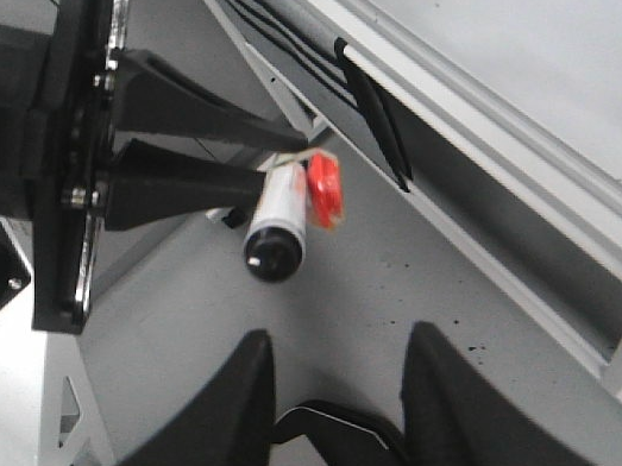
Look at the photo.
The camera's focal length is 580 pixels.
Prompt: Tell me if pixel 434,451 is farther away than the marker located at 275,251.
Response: nope

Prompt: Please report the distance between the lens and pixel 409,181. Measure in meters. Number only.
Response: 0.696

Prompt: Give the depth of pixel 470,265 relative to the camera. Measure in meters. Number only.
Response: 1.083

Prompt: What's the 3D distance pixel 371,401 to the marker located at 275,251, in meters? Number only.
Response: 0.979

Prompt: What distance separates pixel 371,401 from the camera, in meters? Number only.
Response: 1.060

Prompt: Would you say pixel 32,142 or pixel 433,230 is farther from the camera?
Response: pixel 433,230

